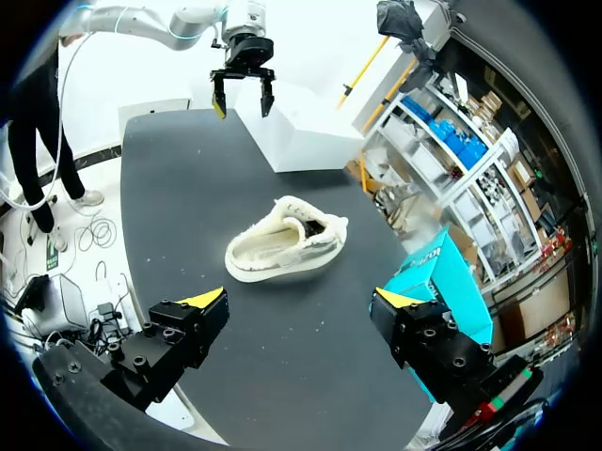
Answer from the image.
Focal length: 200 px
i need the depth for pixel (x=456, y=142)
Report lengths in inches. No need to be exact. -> That's 58 in.
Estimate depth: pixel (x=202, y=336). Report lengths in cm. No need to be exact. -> 7 cm.
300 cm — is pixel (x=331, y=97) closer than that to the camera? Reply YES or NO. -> YES
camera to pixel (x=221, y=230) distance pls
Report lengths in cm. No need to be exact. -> Looks like 35 cm.
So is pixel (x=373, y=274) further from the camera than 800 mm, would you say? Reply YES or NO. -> NO
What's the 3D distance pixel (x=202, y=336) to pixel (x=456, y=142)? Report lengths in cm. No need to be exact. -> I get 234 cm.
